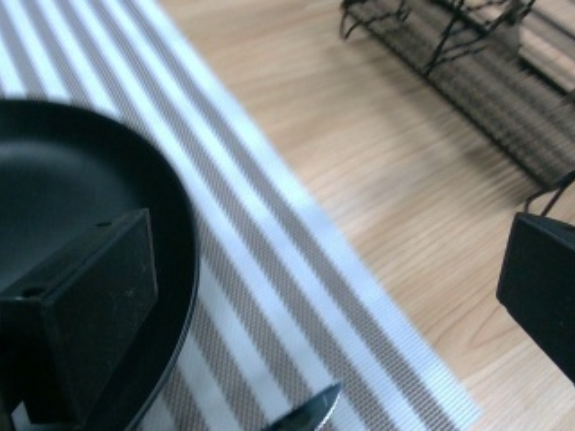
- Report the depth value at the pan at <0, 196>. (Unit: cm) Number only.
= 20.5
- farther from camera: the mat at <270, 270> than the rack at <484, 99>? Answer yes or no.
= no
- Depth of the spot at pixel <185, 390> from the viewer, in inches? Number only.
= 6.7
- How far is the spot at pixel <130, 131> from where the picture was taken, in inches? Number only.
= 8.4
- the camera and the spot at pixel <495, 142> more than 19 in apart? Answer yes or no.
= no
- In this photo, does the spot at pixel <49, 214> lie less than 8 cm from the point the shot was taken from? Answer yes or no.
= no
